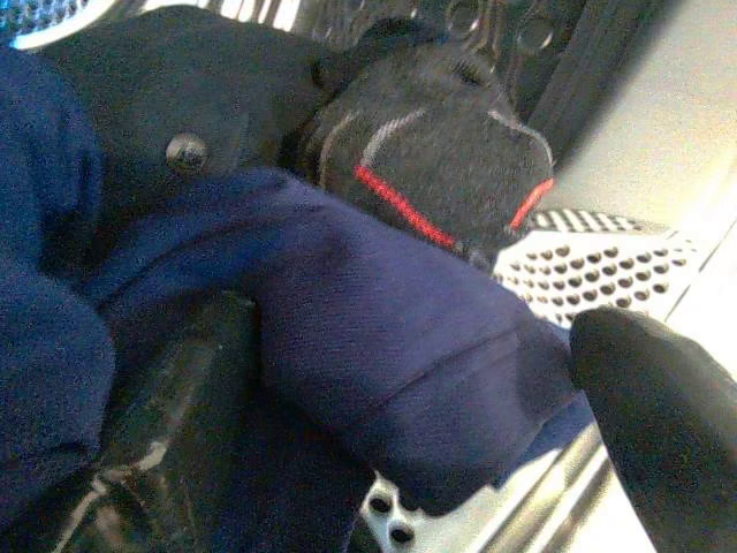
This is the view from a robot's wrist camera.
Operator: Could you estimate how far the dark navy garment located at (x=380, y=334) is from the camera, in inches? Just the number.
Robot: 3
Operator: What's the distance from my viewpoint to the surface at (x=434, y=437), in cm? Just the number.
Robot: 8
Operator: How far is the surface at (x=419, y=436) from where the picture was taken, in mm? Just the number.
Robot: 79
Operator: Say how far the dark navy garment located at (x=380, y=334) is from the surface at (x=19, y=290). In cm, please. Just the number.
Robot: 5
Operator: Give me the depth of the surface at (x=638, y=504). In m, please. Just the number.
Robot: 0.08
